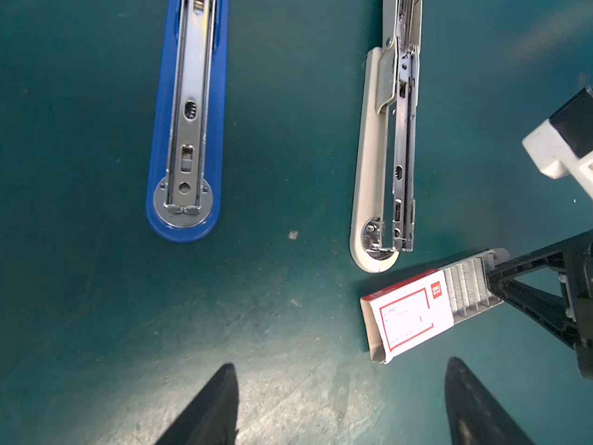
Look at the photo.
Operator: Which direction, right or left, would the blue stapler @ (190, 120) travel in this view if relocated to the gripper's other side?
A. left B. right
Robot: B. right
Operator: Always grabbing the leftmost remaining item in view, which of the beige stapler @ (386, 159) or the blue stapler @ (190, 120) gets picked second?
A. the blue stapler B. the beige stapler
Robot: B. the beige stapler
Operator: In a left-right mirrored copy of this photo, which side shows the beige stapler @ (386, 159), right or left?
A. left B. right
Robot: A. left
